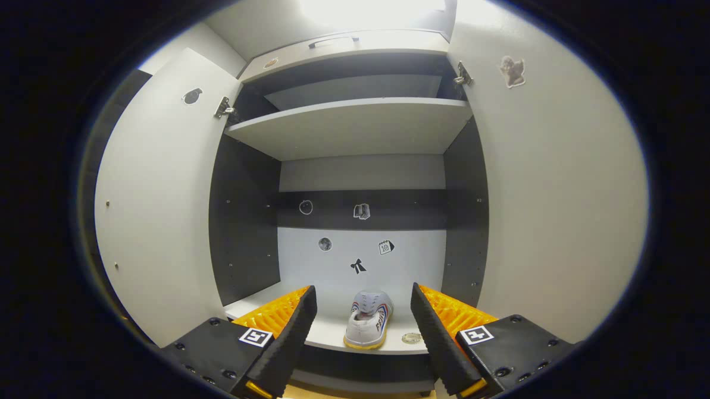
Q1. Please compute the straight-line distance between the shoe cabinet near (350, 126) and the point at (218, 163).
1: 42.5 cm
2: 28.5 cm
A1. 2

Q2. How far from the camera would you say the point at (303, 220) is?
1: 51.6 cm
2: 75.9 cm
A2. 1

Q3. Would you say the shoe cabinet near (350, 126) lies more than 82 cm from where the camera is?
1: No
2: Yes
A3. 1

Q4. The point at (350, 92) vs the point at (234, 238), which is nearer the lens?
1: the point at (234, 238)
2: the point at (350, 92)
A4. 1

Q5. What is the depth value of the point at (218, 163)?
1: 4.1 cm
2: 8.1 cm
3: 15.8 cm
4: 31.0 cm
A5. 4

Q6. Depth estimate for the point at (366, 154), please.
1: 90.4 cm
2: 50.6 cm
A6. 2

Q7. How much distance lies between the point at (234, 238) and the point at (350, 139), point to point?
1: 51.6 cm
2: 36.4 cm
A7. 2

